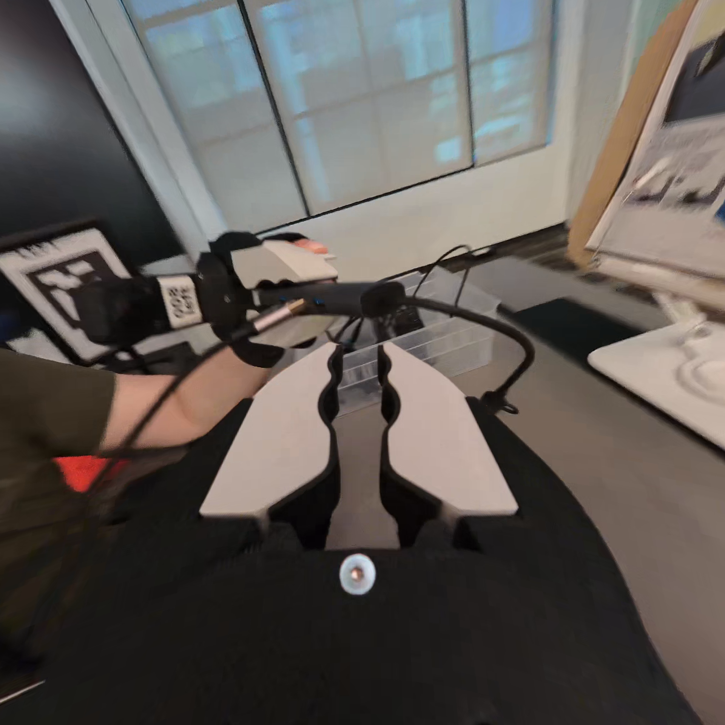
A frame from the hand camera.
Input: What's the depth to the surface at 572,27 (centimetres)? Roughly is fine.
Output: The distance between the lens and the surface at 572,27 is 232 cm.
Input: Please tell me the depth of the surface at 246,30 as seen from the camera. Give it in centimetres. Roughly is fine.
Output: The distance between the lens and the surface at 246,30 is 208 cm.
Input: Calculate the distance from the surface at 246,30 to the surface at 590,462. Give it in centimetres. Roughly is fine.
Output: From the surface at 246,30 to the surface at 590,462 it is 314 cm.
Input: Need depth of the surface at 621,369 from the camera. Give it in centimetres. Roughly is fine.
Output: Looking through the camera, the surface at 621,369 is about 37 cm away.
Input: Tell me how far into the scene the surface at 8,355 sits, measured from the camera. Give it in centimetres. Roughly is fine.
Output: The camera depth at the surface at 8,355 is 34 cm.
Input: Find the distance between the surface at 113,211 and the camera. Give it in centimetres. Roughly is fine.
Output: In camera coordinates, the surface at 113,211 has a depth of 117 cm.
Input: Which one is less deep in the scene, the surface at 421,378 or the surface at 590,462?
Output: Of the surface at 421,378 and the surface at 590,462, the shallower in depth is the surface at 421,378.
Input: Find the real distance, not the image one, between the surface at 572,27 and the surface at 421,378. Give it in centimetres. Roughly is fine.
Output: Measured point to point, the surface at 572,27 and the surface at 421,378 are 374 cm apart.
